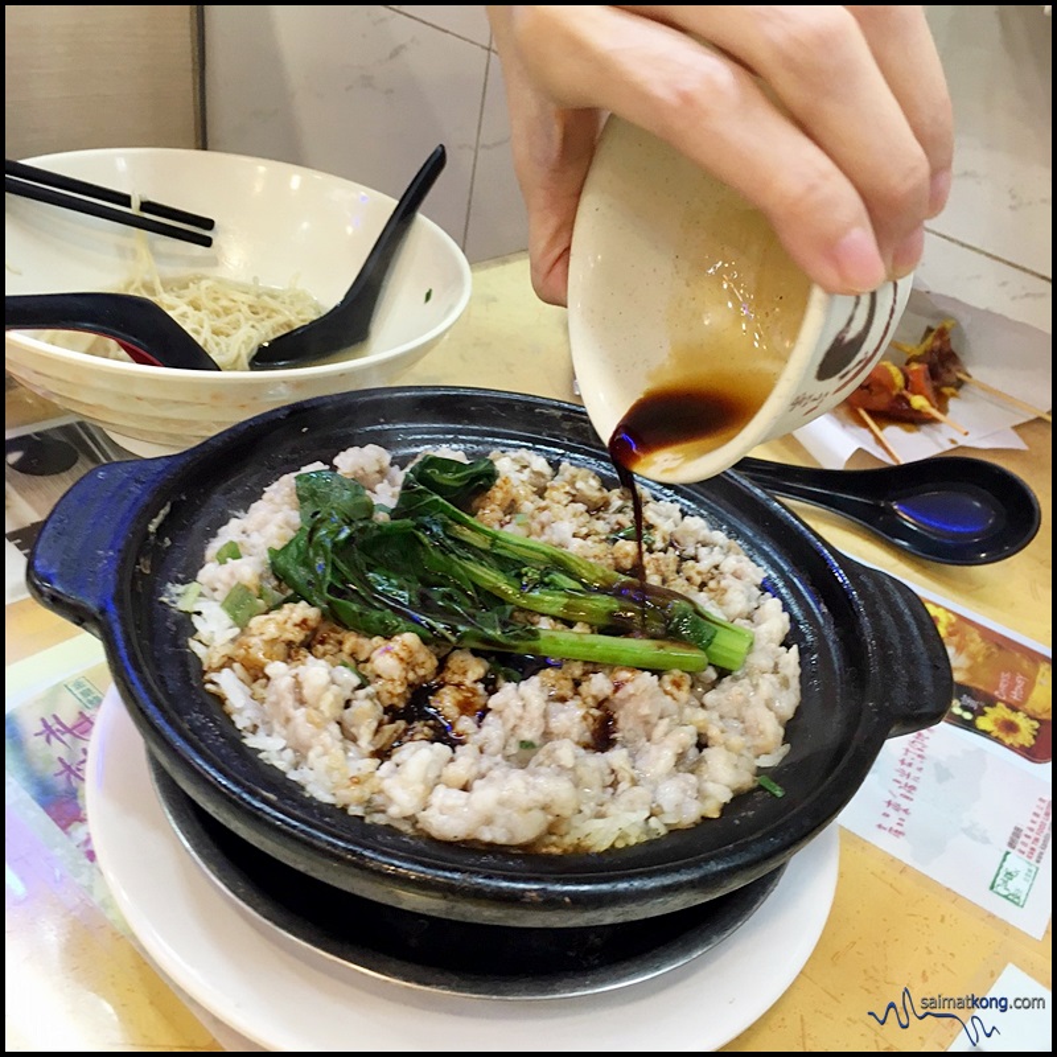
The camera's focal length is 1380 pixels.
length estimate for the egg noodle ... 110 millimeters.
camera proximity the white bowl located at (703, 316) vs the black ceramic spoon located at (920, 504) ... The white bowl.
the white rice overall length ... 159 millimeters.
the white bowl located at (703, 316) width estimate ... 86 millimeters.
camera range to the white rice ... 364 millimeters.
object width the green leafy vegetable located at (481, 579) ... 52 millimeters.
